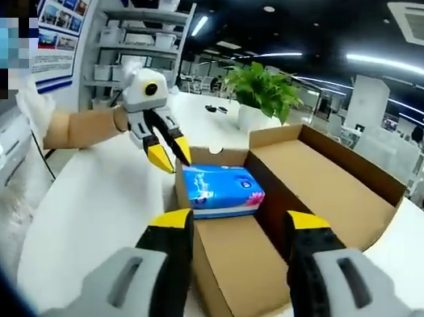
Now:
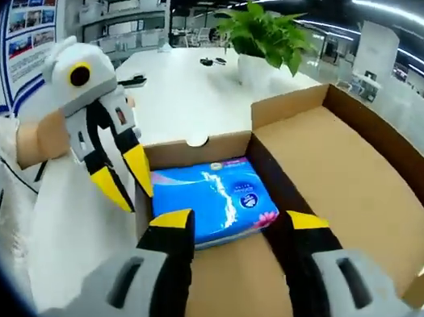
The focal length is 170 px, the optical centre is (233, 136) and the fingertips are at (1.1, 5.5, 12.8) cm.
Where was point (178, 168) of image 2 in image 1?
[199, 165]
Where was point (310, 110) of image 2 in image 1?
[290, 141]
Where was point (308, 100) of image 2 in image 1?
[288, 133]
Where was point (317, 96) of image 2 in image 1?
[294, 131]
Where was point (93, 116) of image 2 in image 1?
[148, 117]
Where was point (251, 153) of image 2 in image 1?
[248, 164]
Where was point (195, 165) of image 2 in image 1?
[210, 165]
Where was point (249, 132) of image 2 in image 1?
[247, 150]
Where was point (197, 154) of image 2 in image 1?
[213, 159]
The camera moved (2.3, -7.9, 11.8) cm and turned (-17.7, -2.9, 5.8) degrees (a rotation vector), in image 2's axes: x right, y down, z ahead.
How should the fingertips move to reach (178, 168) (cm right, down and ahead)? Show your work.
Same point in image 1: (199, 165)
Lens distortion: small
With the camera's turn undone = (199, 165) rotated by (17.7, 2.9, -5.8) degrees = (209, 115)
Disparity in y = 115 - 168 = -53 px
Pixels from centre = 115 - 136 = -21 px
Depth = (focal length * move down - pixels from centre * move ahead) / disparity = (170 * (-7.9) - (-21) * 11.8) / (-53) = (-1343 - (-247.8)) / (-53) = -1095.2 / (-53) = 20.7 cm
Right of the camera: about -6.9 cm
Down from the camera: about 4.2 cm
From the fingertips = (right, down, depth) - fingertips = (-6.9, 4.2, 20.7) - (1.1, 5.5, 12.8) = (-8.0, -1.3, 7.9) cm
Between the fingers? no
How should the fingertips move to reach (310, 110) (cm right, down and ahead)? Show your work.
Same point in image 1: (290, 141)
Lens distortion: too large to triangulate
Estimated depth: about 25.5 cm
Right of the camera: about 12.6 cm
Down from the camera: about -4.2 cm
From the fingertips = (right, down, depth) - fingertips = (12.6, -4.2, 25.5) - (1.1, 5.5, 12.8) = (11.5, -9.7, 12.7) cm
Between the fingers? no
